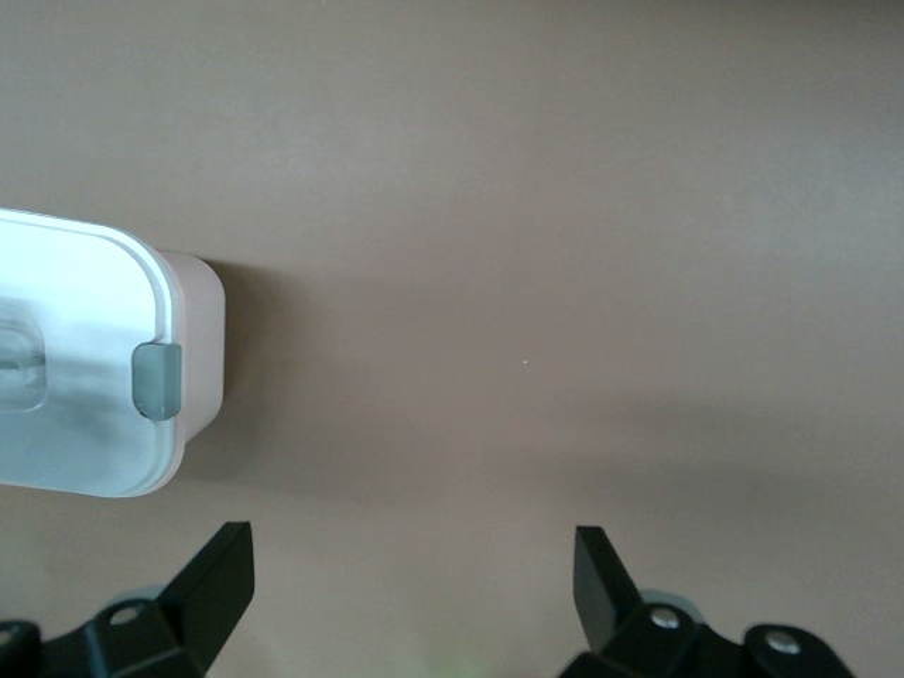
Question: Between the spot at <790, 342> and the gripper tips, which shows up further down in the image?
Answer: The gripper tips.

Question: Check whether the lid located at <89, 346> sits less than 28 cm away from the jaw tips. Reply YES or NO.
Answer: NO.

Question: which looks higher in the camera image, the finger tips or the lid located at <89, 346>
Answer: The lid located at <89, 346>.

